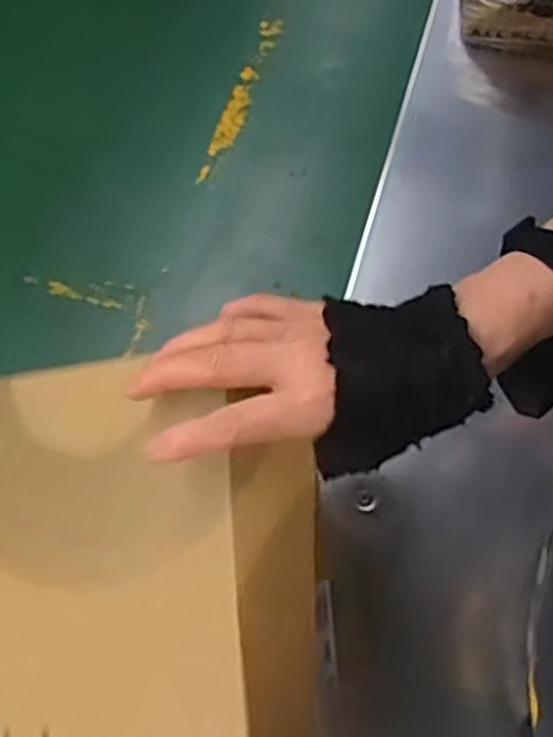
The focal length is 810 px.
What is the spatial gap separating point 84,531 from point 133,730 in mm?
89

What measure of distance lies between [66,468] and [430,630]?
0.445 m

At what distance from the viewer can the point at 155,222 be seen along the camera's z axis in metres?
0.744

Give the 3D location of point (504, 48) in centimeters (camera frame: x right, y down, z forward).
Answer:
(21.8, -30.6, 72.1)

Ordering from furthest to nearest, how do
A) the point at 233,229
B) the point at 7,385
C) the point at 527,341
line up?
the point at 233,229
the point at 7,385
the point at 527,341

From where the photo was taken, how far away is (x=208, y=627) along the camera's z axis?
0.385 meters

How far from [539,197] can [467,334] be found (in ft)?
1.829

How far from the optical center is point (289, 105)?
0.773m

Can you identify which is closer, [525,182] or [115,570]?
[115,570]

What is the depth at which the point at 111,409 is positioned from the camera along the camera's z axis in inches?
16.11

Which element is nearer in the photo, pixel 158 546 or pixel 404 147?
pixel 158 546

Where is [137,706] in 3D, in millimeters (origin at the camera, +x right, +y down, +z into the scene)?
(-59, 148, 400)

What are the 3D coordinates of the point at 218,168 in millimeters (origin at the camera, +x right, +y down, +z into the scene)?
(-53, -188, 747)

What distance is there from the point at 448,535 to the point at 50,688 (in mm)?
420

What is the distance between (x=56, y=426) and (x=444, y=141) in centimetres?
58.8

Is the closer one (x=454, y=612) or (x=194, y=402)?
(x=194, y=402)

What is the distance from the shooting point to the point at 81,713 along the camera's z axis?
0.412 metres

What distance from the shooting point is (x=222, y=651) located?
38.2 cm

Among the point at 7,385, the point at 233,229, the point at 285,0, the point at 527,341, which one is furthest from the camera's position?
the point at 285,0

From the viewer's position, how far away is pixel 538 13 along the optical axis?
657 millimetres

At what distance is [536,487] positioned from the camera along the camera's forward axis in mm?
725

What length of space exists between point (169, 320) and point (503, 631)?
0.400 metres

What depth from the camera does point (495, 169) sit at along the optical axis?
33.74 inches
